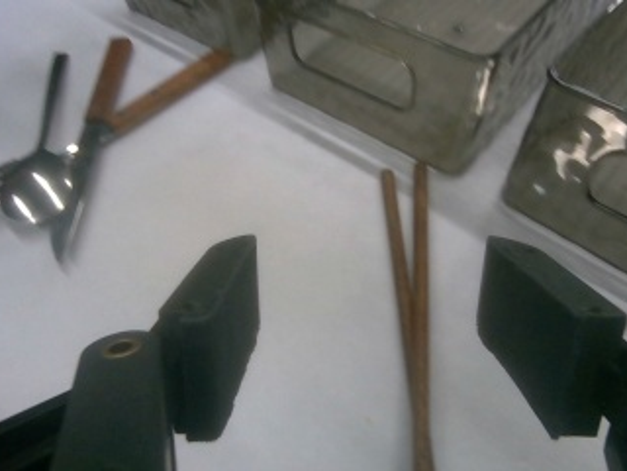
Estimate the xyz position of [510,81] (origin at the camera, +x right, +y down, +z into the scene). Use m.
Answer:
(0.100, -0.078, 0.210)

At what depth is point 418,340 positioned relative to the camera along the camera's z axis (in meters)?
0.185

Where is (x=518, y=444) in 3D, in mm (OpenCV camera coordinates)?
(80, 81, 162)

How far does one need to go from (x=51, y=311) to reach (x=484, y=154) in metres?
0.247

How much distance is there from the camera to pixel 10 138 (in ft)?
0.955

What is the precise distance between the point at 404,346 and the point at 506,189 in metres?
0.100

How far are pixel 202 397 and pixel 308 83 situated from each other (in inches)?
9.02

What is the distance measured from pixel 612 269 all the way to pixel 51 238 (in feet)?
0.936

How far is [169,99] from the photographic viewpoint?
292 mm

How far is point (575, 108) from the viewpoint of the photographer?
0.160 m

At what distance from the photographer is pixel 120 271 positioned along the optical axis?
8.81 inches

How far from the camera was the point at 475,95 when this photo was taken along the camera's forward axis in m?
0.193

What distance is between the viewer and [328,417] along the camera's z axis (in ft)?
0.574

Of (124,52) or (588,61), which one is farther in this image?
(124,52)

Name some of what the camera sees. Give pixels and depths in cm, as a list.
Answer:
- brown wooden chopsticks (410, 324): 19.1 cm

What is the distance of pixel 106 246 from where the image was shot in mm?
234

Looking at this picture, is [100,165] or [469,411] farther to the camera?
[100,165]

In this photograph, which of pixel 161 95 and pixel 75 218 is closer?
pixel 75 218
